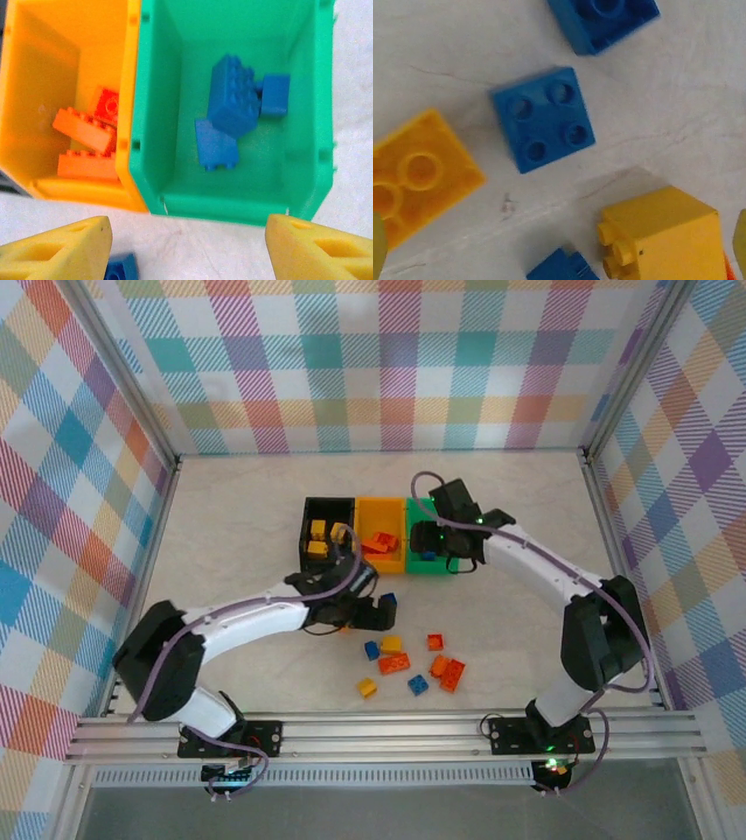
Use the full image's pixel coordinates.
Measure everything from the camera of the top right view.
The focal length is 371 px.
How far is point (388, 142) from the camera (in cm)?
12.1
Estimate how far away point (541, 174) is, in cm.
15.7
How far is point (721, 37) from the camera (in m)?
0.18
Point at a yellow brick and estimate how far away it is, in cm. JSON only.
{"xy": [661, 245], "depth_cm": 14.0}
